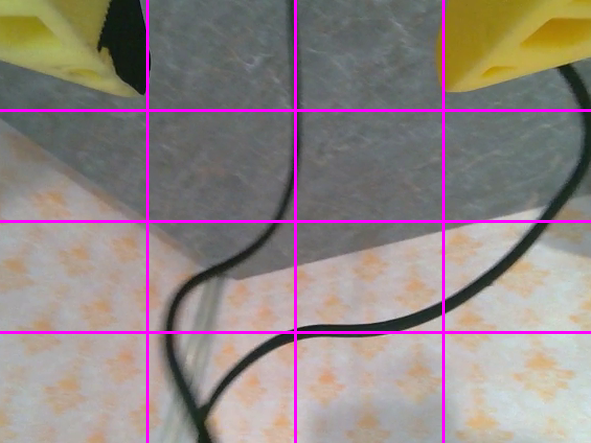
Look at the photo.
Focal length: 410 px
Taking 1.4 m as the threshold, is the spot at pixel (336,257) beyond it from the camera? No
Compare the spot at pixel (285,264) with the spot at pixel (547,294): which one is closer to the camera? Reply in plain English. Should be the spot at pixel (547,294).
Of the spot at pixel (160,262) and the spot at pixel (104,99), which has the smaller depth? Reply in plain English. The spot at pixel (104,99) is closer.
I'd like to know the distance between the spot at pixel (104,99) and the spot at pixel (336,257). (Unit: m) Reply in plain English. It comes to 0.433 m.
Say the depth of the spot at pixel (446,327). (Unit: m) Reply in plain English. Depth: 0.546 m.
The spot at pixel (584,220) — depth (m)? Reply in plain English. Around 0.514 m.
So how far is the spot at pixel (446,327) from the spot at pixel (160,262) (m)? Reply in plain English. Straight line: 0.519 m.
